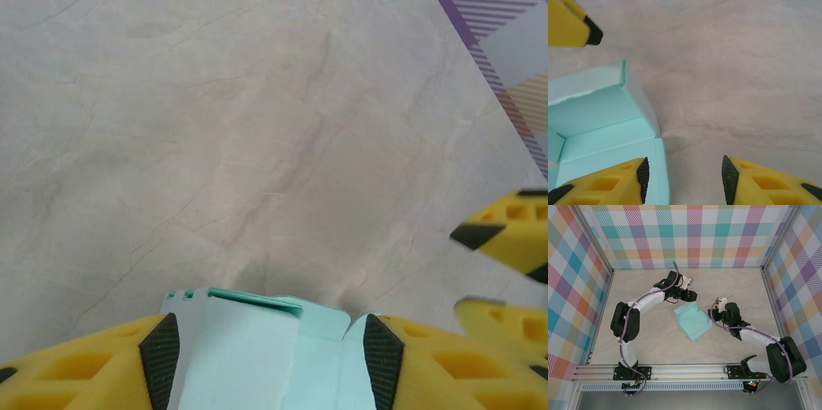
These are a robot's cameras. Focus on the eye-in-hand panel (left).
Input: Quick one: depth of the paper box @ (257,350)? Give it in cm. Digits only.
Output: 12.3
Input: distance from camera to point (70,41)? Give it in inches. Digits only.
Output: 8.5
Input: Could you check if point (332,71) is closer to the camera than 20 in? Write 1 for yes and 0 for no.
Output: 1
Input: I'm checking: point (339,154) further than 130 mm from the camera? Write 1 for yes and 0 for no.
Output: 1
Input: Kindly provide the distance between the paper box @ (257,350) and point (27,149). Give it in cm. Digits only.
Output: 17.3
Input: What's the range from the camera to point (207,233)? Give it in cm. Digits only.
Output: 23.0
